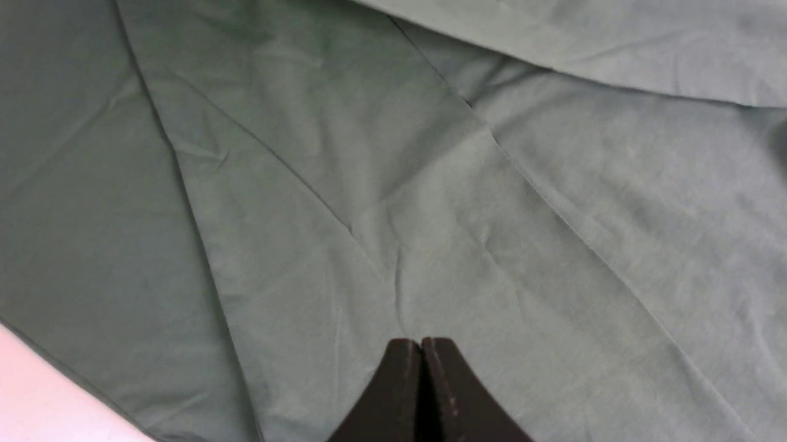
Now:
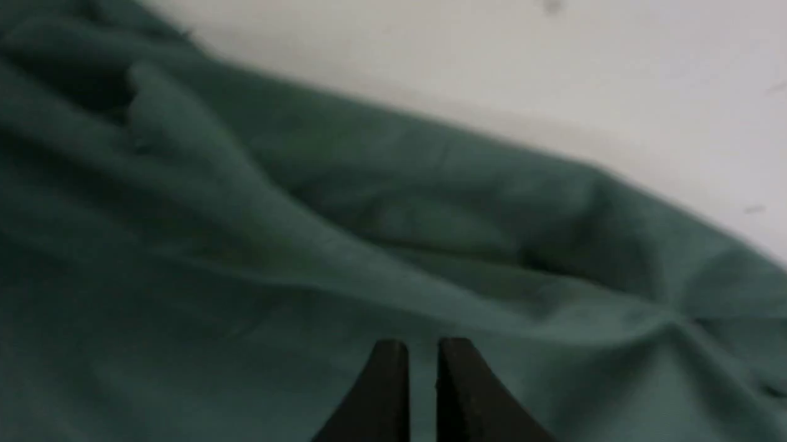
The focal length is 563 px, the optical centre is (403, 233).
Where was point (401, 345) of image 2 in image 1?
on the gripper
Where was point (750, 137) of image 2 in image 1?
out of view
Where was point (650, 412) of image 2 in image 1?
out of view
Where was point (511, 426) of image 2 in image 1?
on the gripper
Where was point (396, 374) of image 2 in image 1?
on the gripper
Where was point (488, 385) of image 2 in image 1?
on the gripper
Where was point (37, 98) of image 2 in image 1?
out of view
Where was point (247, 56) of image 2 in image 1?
out of view
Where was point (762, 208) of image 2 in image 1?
out of view
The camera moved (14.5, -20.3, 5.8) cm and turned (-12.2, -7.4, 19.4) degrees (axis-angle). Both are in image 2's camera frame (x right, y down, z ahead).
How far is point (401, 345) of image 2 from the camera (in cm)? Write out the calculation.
Same point in image 1: it moves with the camera, so can't triangulate
Depth ≈ 11.1 cm
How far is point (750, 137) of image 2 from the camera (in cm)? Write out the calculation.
Same point in image 1: out of view, so can't triangulate
Depth ≈ 23.3 cm
